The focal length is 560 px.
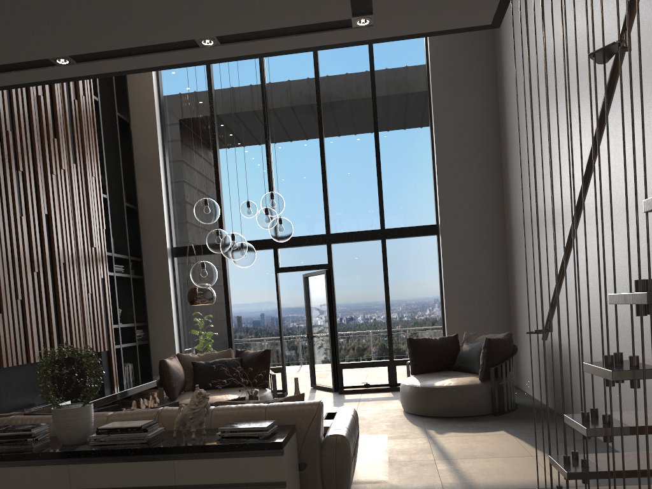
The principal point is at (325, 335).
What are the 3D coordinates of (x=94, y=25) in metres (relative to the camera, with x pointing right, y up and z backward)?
(-1.01, 1.35, -2.42)

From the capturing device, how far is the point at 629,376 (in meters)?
1.60

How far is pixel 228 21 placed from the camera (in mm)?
2477

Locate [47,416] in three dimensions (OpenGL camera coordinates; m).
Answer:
(-1.73, -0.50, -3.46)

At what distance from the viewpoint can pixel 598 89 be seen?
4529mm

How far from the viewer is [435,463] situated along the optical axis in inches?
183

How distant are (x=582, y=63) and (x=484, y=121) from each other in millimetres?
3506

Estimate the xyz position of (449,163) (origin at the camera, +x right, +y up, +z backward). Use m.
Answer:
(1.84, 2.57, -8.32)

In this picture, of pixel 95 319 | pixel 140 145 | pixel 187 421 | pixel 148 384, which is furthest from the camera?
pixel 140 145

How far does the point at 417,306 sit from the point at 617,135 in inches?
186

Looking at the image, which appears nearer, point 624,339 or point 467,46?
point 624,339

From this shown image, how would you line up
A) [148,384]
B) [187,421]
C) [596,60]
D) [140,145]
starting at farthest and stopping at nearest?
[140,145] → [148,384] → [187,421] → [596,60]

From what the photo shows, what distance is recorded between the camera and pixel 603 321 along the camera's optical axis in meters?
4.74

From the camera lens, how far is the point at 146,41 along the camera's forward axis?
102 inches

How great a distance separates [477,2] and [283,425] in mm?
2305

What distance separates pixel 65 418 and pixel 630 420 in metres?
2.69

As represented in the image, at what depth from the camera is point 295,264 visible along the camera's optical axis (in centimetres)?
893

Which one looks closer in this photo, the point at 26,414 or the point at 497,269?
the point at 26,414

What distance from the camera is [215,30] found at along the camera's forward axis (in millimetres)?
2540

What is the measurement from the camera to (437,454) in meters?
4.90

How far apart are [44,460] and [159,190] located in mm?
6703

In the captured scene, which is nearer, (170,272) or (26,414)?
(26,414)

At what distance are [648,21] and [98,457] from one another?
4314mm
